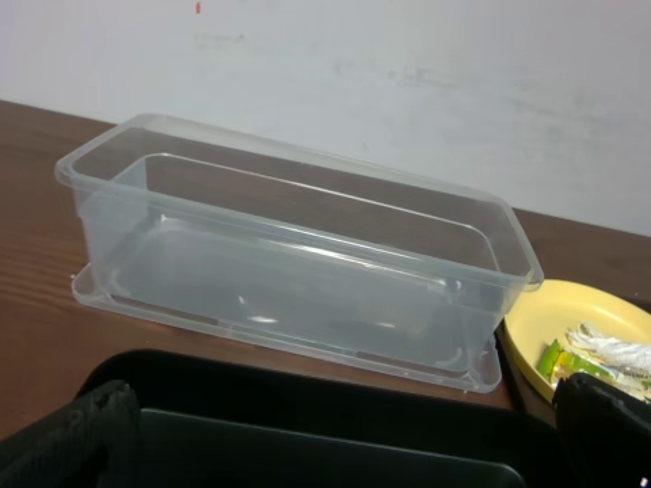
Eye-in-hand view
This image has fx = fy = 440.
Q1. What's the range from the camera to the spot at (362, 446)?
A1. 26.6 cm

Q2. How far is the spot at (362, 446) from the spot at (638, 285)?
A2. 42.0 cm

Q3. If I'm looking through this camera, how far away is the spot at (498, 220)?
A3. 35.0 cm

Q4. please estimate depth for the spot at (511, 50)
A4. 51.0 cm

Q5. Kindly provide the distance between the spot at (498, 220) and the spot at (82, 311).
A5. 32.3 cm

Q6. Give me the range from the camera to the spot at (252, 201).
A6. 42.4 cm

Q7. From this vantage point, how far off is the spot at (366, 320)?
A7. 32.4 cm

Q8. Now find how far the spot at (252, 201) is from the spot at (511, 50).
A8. 35.6 cm

